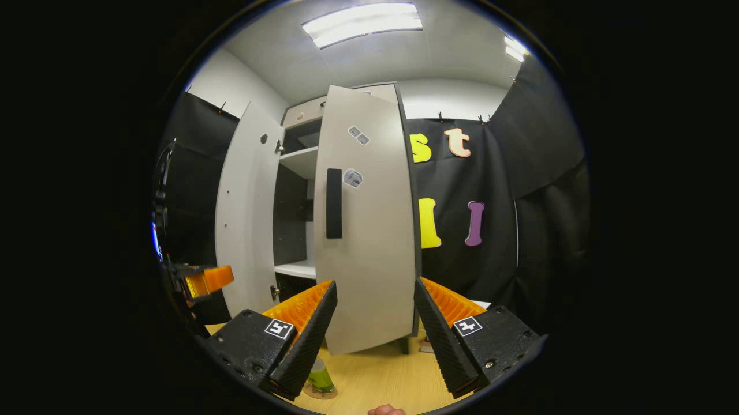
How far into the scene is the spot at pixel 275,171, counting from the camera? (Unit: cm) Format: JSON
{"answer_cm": 53.9}
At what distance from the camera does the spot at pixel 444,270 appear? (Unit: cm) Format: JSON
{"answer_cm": 83.9}
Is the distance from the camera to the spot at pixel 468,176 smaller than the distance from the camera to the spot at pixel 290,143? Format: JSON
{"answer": false}
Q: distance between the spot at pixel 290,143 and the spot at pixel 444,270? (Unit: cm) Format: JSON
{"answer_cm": 101.4}
